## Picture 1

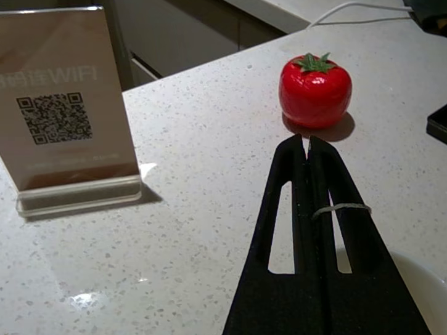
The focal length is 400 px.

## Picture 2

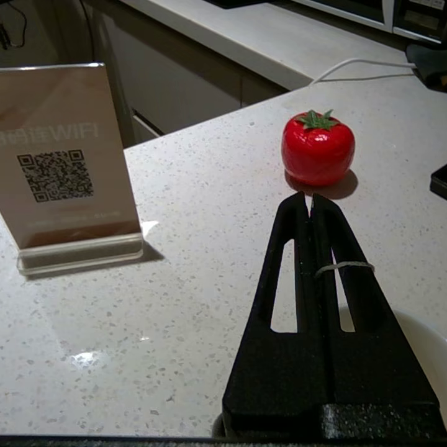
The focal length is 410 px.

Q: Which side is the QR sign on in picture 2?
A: Left.
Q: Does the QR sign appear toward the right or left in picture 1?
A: Left.
